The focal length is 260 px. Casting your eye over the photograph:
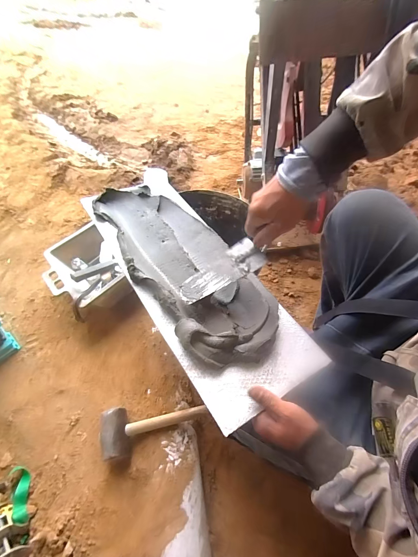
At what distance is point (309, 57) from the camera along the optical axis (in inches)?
30.91

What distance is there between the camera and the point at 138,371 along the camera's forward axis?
768 millimetres

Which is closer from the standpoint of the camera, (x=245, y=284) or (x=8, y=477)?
(x=245, y=284)

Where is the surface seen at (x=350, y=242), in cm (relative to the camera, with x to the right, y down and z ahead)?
(28.2, -6.2, 52.5)

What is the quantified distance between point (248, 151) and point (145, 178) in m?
0.584

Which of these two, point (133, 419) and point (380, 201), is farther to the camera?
point (133, 419)

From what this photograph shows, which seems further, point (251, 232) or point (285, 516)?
point (285, 516)

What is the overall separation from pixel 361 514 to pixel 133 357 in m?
0.686

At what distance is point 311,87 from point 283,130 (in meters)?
0.174

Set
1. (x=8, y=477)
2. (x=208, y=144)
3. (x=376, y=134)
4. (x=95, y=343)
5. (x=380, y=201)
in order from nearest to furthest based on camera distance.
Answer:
(x=376, y=134) → (x=380, y=201) → (x=8, y=477) → (x=95, y=343) → (x=208, y=144)

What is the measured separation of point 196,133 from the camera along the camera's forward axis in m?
2.251

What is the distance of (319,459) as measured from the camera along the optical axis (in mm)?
303

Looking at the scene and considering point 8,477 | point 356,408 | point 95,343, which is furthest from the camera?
point 95,343

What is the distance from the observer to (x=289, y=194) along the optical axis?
0.373 metres

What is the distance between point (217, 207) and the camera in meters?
0.773

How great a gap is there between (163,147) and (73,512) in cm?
203.7

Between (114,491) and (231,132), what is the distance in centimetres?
233.1

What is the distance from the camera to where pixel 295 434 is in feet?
1.056

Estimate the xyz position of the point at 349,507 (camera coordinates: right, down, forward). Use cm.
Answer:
(16.3, 26.7, 26.1)

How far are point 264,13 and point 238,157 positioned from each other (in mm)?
1218

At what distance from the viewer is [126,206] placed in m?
0.648

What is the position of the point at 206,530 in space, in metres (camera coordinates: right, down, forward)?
(-0.005, 0.550, 0.493)

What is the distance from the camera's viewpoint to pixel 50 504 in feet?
1.834
